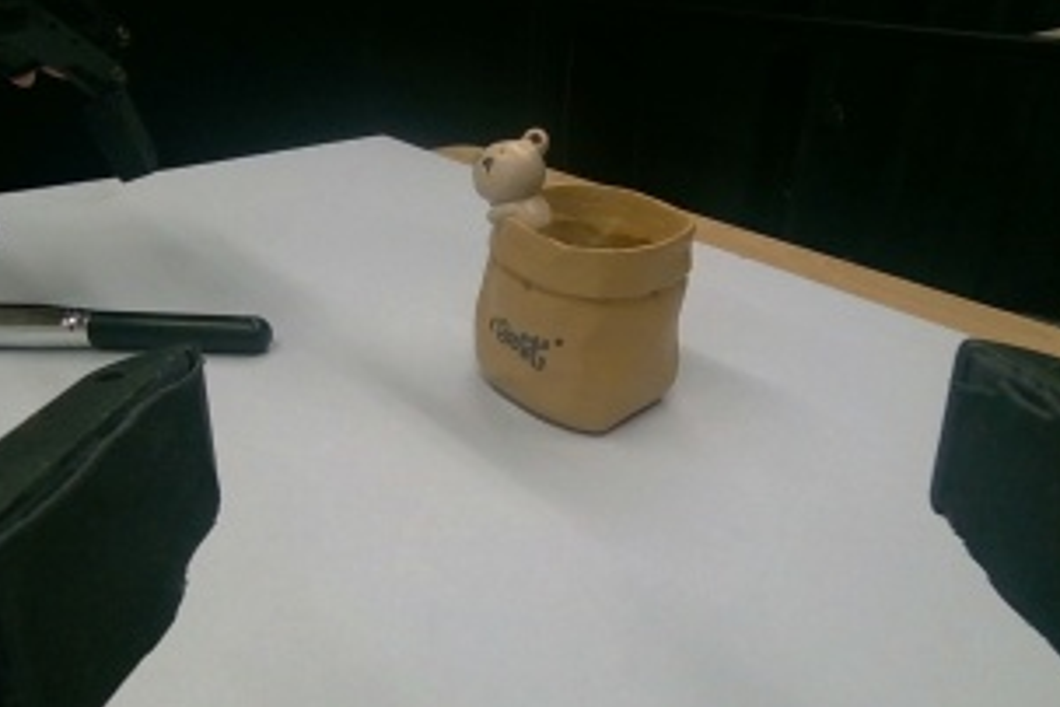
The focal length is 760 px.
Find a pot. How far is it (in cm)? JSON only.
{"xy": [582, 320], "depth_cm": 27.3}
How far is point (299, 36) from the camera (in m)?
1.085
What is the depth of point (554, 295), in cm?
27.3
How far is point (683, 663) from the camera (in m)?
0.202
